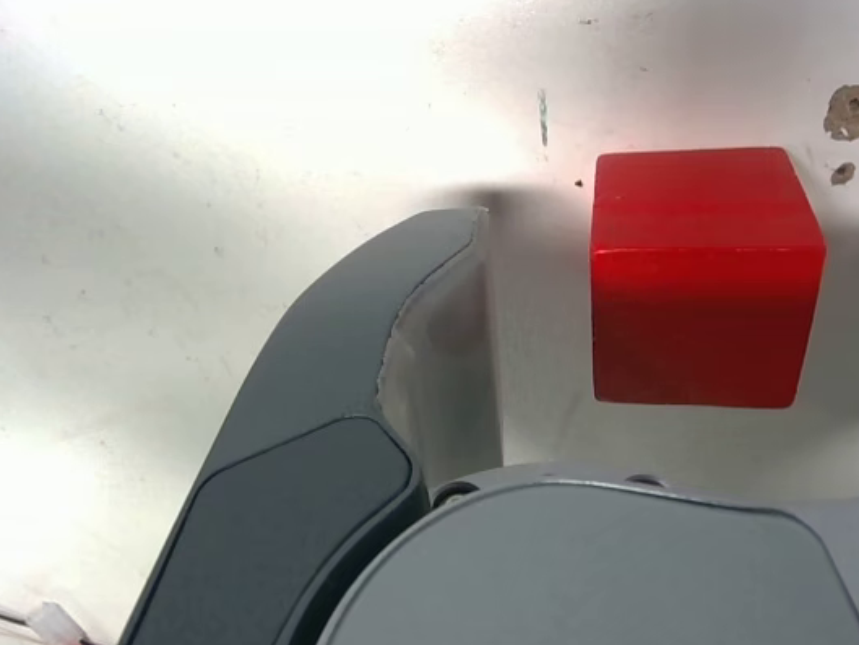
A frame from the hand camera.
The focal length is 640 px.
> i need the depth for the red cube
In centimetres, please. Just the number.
10.7
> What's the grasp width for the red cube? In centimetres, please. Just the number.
3.8
